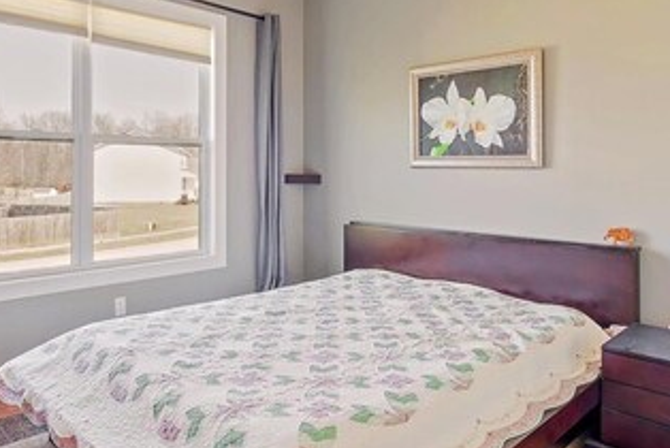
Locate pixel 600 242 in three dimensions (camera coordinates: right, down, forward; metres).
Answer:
(1.39, 0.08, 3.05)

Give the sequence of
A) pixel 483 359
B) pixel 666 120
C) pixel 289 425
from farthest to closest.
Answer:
pixel 666 120 > pixel 483 359 > pixel 289 425

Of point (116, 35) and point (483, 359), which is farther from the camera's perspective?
point (116, 35)

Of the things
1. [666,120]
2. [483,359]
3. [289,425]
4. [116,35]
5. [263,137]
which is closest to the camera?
[289,425]

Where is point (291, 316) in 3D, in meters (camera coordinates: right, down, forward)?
(-0.22, 0.43, 2.71)

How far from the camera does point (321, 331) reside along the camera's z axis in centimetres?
249

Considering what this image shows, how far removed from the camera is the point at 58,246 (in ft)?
10.6

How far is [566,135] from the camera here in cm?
313

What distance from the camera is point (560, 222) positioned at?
126 inches

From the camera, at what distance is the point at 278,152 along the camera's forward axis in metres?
4.18

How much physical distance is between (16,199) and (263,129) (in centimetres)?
176

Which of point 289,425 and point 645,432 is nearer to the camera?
point 289,425

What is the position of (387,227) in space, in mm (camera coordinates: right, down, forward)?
(347, 3, 3904)

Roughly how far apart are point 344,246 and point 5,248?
227 centimetres

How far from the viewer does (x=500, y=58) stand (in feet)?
10.8

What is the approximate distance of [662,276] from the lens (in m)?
2.87

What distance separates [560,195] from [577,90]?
0.58 metres

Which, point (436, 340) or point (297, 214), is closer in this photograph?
point (436, 340)

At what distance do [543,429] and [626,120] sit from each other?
1621 mm

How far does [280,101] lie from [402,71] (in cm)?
99

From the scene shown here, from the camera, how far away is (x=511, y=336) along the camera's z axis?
2.45m

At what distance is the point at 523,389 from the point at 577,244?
116 centimetres

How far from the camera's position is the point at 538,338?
246cm
